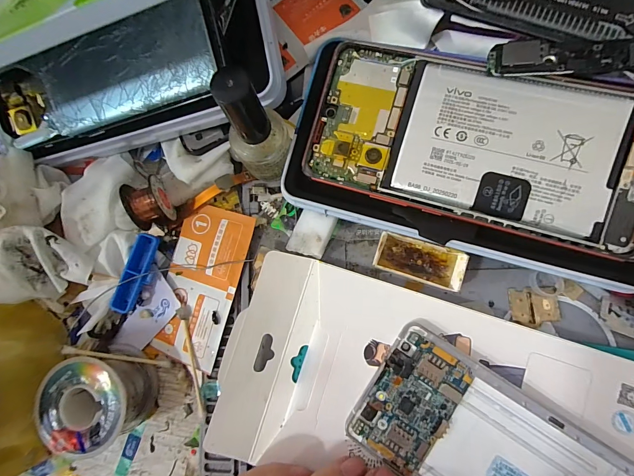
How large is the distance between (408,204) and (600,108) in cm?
9.4

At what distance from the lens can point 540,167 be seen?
142mm

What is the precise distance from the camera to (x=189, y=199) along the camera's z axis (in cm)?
19.8

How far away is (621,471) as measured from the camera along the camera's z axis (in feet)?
0.48

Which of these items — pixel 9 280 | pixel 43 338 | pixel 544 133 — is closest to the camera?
pixel 544 133

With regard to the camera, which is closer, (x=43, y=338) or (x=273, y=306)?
(x=273, y=306)

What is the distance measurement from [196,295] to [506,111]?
20.0 cm

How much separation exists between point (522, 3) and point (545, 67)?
0.04 metres

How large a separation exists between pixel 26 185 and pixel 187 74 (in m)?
0.13

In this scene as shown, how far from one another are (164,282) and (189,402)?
0.08 meters

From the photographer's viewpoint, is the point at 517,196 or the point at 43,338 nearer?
the point at 517,196

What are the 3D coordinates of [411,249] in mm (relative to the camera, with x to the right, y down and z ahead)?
(55, 6, 177)

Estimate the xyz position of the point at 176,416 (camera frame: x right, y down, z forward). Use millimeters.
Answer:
(-90, 115, 195)

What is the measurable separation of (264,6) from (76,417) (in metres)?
0.25

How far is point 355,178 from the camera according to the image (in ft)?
0.53

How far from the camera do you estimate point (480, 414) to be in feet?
0.52

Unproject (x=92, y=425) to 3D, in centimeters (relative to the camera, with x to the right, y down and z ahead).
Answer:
(-12.5, 10.4, 16.9)

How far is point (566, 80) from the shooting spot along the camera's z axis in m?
0.14

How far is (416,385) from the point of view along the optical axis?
161mm

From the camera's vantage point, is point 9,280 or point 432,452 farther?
point 9,280

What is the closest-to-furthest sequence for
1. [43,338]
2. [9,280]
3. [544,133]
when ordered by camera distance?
[544,133] < [9,280] < [43,338]

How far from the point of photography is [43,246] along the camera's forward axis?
0.19 metres

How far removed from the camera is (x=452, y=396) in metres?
0.16
